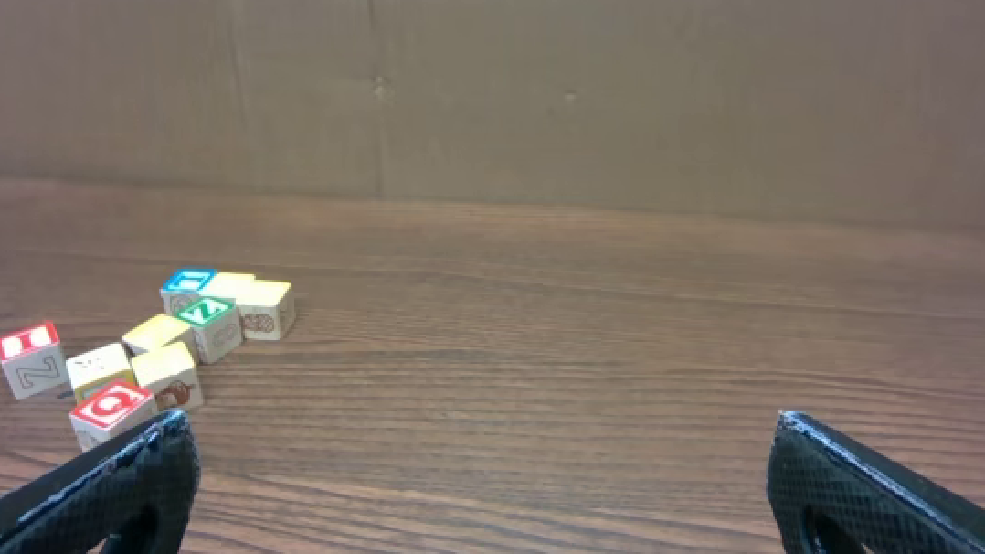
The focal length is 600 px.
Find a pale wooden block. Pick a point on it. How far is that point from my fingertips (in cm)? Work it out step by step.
Where the fingertips would meet: pixel (477, 443), depth ≈ 9.5 cm
Pale wooden block: pixel (31, 355), depth ≈ 35.7 cm
Forward = object depth − fingertip depth = 35.7 − 9.5 = 26.2 cm
Right of the fingertips ≈ -27.1 cm
Down from the fingertips ≈ 4.4 cm
Distance = √(forward² + right² + down²) = √(26.2² + (-27.1)² + 4.4²) = 38.0 cm
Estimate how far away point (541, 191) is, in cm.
63.2
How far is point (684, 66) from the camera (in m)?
0.562
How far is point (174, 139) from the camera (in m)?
0.656
